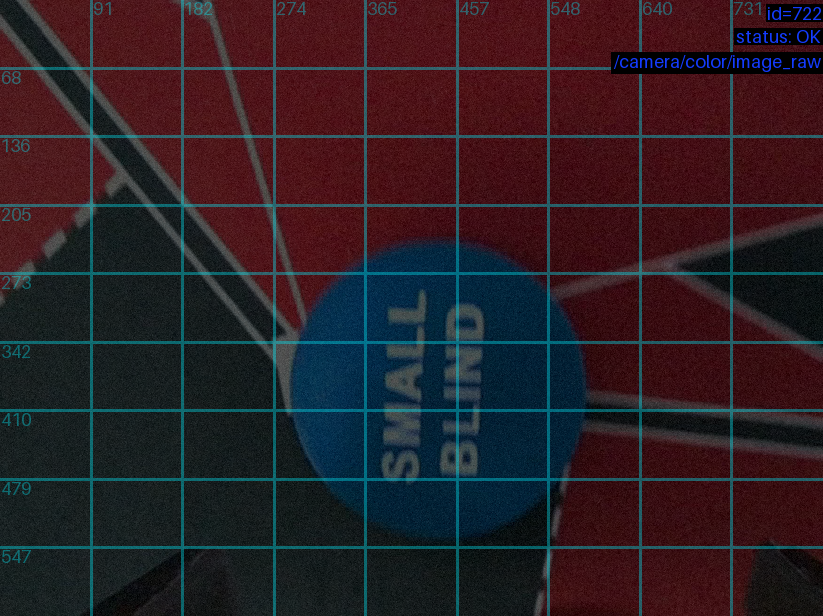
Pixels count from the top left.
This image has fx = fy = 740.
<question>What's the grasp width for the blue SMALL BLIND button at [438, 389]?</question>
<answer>48mm</answer>
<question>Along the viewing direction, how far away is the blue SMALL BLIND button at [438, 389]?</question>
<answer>119mm</answer>
